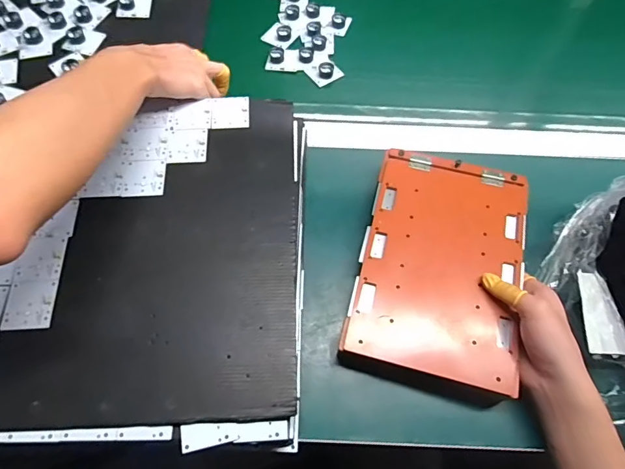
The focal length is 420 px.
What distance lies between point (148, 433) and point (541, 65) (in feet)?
3.856

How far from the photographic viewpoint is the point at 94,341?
0.388 meters

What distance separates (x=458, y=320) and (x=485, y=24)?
0.894 meters

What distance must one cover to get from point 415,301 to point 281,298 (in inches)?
5.28

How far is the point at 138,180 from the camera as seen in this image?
0.460m

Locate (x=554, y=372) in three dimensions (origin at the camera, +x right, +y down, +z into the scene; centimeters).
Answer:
(21.2, 12.1, 36.5)

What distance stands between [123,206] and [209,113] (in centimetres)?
15.3

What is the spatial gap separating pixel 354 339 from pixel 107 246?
0.267 metres

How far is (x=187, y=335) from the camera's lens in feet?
1.290

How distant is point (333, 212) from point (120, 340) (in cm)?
27.4

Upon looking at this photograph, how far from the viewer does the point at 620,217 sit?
417mm

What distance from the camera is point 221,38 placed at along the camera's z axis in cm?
69.3

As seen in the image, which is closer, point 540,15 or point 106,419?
point 106,419

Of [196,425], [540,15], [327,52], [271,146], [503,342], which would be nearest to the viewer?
[196,425]

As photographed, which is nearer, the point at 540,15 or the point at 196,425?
the point at 196,425

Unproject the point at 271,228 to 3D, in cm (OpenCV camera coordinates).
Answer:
(-4.4, -0.7, 43.8)

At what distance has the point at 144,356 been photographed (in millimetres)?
385

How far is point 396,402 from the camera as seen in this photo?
0.414m

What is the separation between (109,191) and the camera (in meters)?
0.452

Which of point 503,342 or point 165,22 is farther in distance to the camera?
point 165,22

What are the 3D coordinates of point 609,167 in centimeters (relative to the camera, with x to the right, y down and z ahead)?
(37.7, -8.5, 52.8)

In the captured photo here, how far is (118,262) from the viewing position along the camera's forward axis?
0.420 m

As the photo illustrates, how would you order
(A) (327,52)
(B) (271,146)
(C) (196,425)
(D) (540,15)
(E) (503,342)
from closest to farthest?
(C) (196,425), (E) (503,342), (B) (271,146), (A) (327,52), (D) (540,15)
